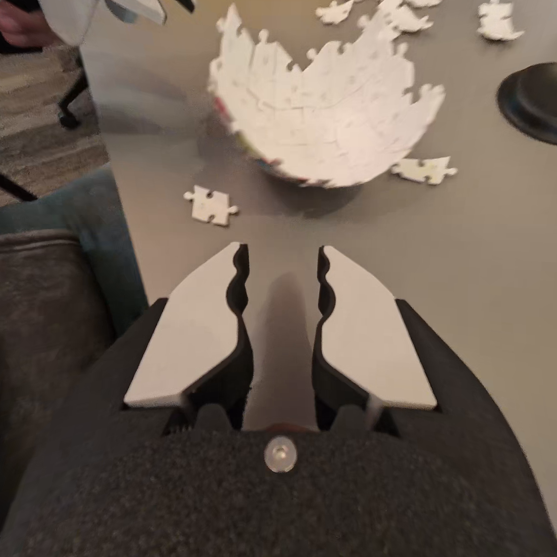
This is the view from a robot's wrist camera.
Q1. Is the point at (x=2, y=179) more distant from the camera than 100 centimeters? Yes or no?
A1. No.

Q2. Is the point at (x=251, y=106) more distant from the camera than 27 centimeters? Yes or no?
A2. No.

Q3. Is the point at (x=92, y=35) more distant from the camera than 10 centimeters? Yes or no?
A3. Yes.

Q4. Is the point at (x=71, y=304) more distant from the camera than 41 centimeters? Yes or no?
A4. No.

